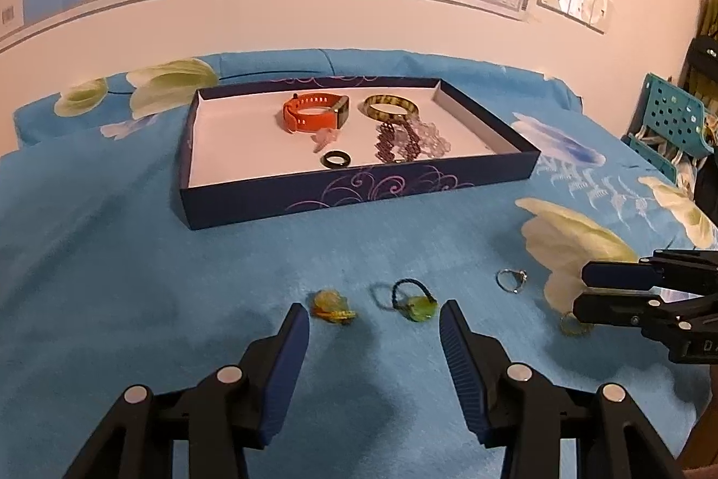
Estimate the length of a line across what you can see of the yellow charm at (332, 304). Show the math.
Physical span ≈ 1.7 cm
Edge pixels: (332, 289), (332, 323)
Span in the image = 323 − 289 = 34 px
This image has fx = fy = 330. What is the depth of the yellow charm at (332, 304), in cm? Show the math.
Depth = focal length × physical span ÷ span in the image = 330 × 1.7 ÷ 34 = 16.5 cm
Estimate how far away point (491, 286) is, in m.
0.192
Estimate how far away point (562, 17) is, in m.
0.484
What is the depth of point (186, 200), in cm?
17.6
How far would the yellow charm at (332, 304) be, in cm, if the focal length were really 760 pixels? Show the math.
Depth = focal length × physical span ÷ span in the image = 760 × 1.7 ÷ 34 = 38.0 cm
